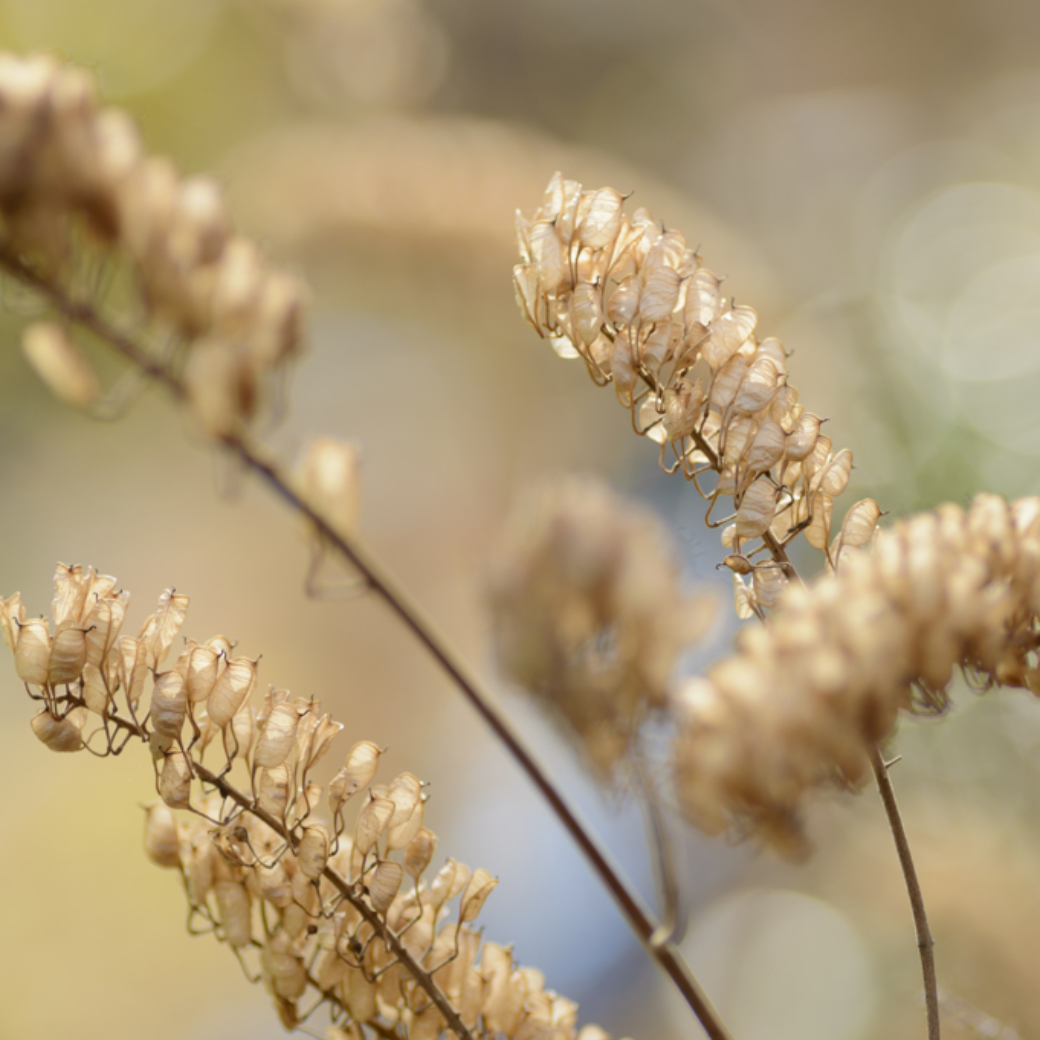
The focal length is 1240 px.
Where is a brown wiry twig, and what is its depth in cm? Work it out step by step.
Location: (910, 888)
Edge pixels: (874, 742), (936, 1037)
Span in the image = sqrt((936 - 874)^2 + (1037 - 742)^2) = 301 px
Actual span ≈ 2.3 cm
Distance from the camera = focal length * actual span / span in the image = 1240 * 2.3 / 301 = 9.5 cm
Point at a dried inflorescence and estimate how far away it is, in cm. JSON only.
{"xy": [999, 636], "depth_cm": 8.2}
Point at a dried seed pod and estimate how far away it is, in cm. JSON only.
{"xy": [332, 483], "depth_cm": 7.6}
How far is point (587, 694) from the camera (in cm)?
7.2
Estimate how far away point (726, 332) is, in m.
0.09
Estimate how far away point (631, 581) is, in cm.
7.2
